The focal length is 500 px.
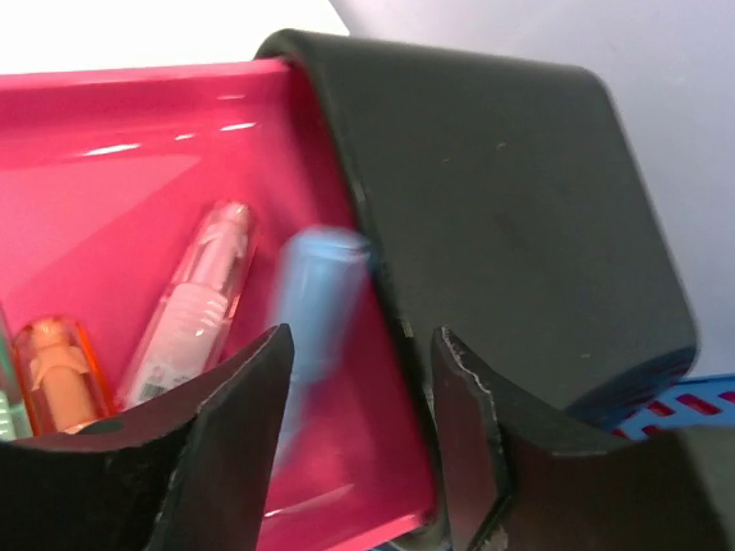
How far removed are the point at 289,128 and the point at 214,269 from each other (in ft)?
0.216

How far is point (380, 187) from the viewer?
0.569ft

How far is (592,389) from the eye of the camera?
0.206 metres

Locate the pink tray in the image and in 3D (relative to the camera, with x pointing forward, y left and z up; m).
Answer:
(125, 161), at (0.181, 0.086, 0.041)

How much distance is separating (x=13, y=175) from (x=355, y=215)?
111 millimetres

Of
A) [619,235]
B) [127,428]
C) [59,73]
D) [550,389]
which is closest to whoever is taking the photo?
[127,428]

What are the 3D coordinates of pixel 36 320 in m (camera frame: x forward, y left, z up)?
(0.157, 0.103, -0.014)

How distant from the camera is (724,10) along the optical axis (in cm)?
27.6

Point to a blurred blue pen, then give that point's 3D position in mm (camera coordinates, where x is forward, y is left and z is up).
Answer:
[317, 302], at (166, 16, -9)

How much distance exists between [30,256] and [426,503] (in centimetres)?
15.1

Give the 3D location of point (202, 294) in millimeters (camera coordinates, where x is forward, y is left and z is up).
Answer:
(171, 56, -7)

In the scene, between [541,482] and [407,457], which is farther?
[407,457]

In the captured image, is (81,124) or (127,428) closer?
(127,428)

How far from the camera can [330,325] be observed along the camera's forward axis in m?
0.171

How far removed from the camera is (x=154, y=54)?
13.00 inches

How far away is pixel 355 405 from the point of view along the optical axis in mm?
181

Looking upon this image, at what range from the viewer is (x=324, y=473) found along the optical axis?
0.176 m

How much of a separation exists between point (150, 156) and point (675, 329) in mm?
258

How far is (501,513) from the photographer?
2.58 inches
